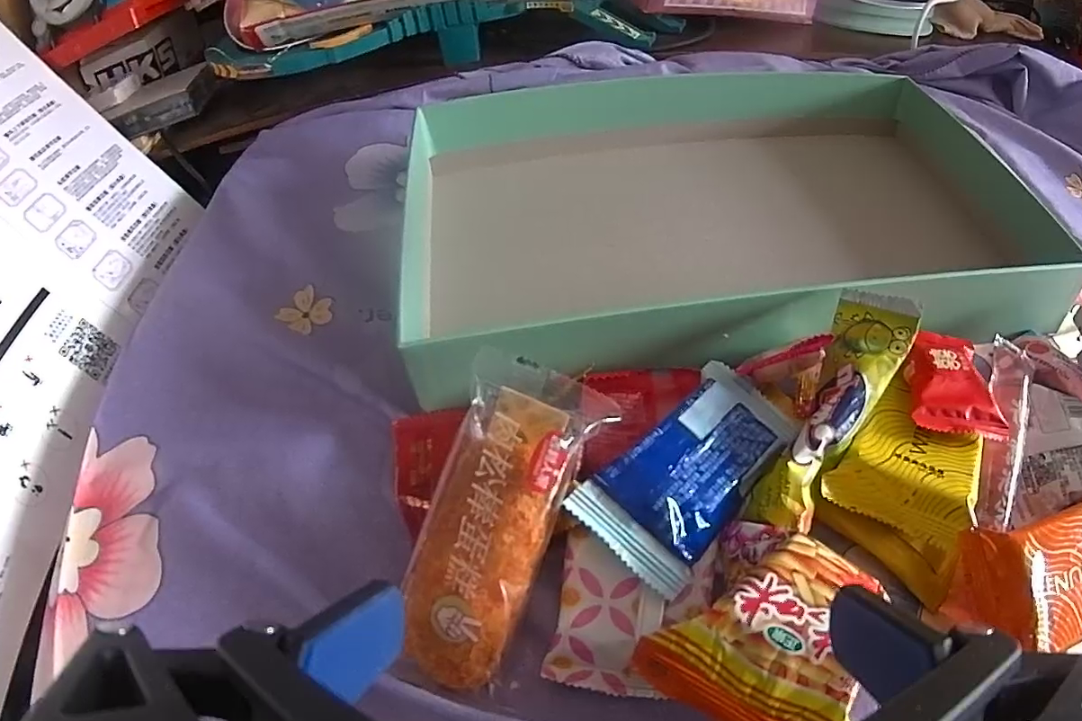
The real-world length of the long orange crumb bar comes to approximately 12.6cm.
Measured across, the long orange crumb bar comes to 4.6cm.
Looking through the camera, the orange-and-yellow chip bag is about 19.9cm away.
The long orange crumb bar is at a depth of 23.5cm.
The blue wrapper is at a depth of 25.7cm.
